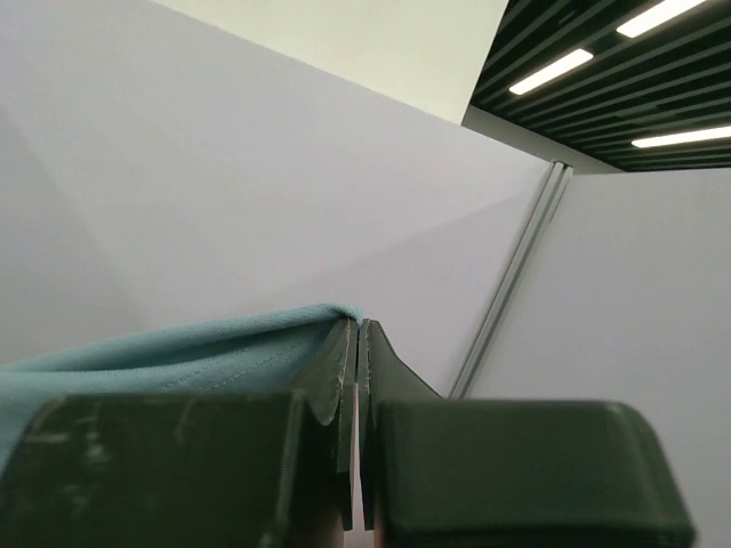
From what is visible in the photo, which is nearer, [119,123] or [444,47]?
[119,123]

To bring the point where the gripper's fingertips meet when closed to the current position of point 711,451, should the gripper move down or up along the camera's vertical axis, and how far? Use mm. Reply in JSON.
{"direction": "down", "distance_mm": 143}

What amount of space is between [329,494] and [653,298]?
0.553 meters

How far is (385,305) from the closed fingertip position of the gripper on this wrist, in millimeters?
665

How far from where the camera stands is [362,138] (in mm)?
758

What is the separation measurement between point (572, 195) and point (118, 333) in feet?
2.703

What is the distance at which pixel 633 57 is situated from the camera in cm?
280.3

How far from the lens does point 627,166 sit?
451.9 cm

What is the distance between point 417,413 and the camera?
34 millimetres

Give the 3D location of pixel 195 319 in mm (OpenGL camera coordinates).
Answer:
(-314, -83, -816)

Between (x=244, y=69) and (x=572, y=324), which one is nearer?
(x=572, y=324)

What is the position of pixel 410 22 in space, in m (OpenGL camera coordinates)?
(0.083, 0.482, -0.852)

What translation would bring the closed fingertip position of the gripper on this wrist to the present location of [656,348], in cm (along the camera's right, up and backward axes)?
(31.7, -6.4, -33.3)

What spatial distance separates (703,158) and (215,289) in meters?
4.230

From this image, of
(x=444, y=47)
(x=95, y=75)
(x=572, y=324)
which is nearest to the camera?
(x=572, y=324)

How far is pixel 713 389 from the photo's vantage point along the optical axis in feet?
1.357

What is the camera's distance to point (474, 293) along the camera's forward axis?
0.808 meters

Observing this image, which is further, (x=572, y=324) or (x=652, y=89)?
(x=652, y=89)

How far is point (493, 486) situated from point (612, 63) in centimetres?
367.2

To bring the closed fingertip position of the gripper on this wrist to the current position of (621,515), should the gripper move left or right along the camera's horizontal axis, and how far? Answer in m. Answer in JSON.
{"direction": "right", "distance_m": 0.020}

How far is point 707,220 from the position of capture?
0.474 meters

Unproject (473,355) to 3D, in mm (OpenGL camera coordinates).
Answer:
(192, -149, -810)

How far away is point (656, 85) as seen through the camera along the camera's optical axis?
2.997 meters

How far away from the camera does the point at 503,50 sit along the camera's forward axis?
3500 mm

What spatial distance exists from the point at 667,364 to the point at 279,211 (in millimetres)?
604

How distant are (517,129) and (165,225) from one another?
4.680m

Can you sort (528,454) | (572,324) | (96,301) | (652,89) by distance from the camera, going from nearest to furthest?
(528,454), (572,324), (96,301), (652,89)
